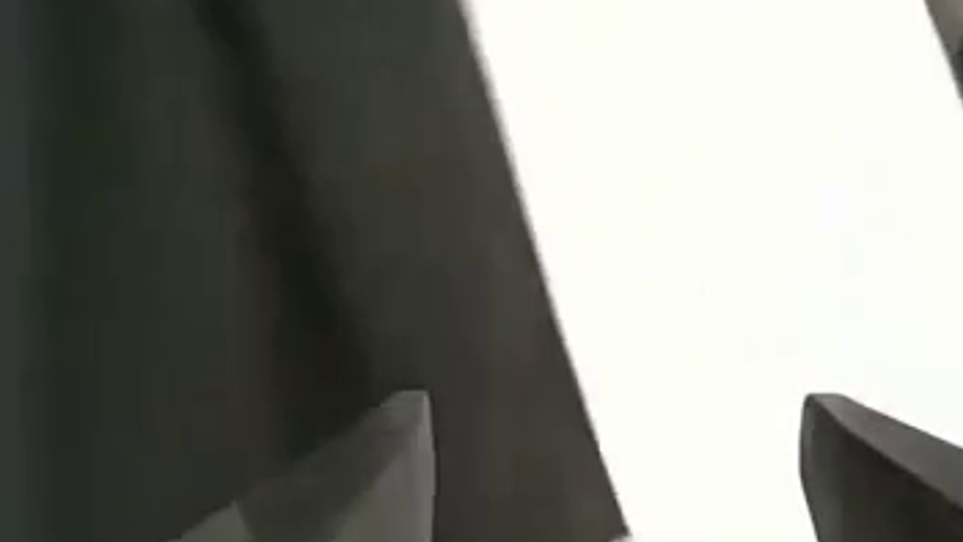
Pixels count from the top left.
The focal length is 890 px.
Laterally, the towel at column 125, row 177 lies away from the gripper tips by 3.6 inches left.
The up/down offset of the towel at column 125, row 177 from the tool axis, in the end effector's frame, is 0.7 inches up.
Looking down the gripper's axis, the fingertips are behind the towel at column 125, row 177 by 2.8 inches.
